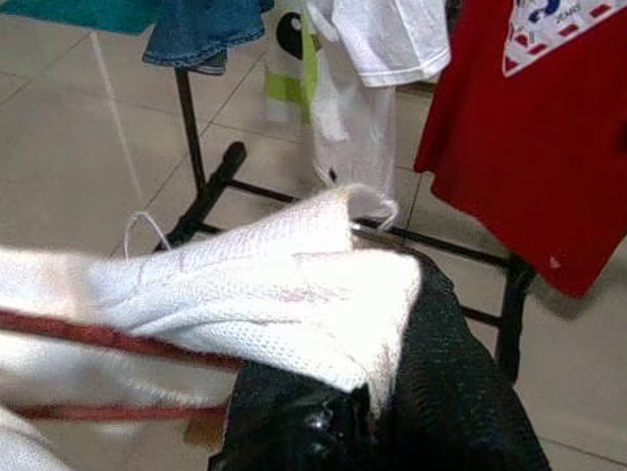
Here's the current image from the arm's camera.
- How far does the camera sit from the surface at <212, 289>? A rough figure will do.
- 69 mm
- Estimate how far from the lens the surface at <594, 8> is. A rough figure will do.
- 566 mm
- Range to the surface at <500, 3>? A rough figure will do.
- 668 mm
- How far apart are the surface at <212, 289> and the surface at <500, 3> in real space, point to point? A rough figure will do.
- 718 mm
- Tell me the distance between the camera and the surface at <619, 125>. A rough figure will do.
- 593 mm
